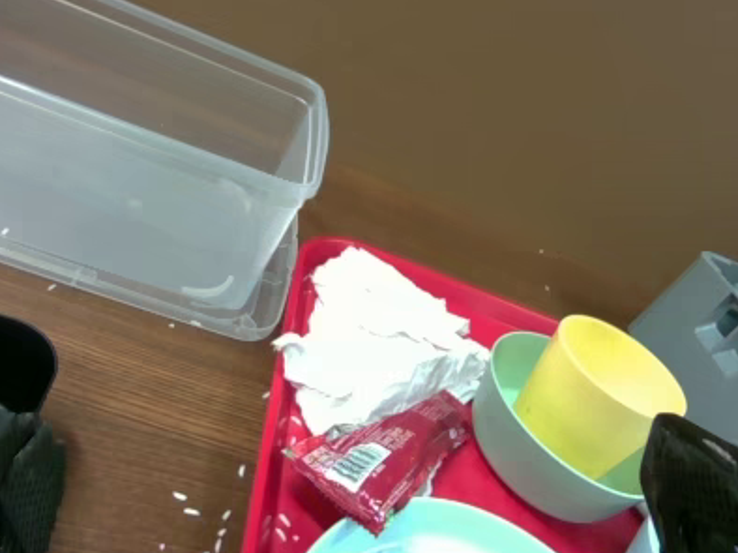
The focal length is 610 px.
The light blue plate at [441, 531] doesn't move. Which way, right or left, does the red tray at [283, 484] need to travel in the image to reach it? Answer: Right.
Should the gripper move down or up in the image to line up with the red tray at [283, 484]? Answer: Down.
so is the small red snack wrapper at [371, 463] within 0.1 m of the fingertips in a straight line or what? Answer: No.
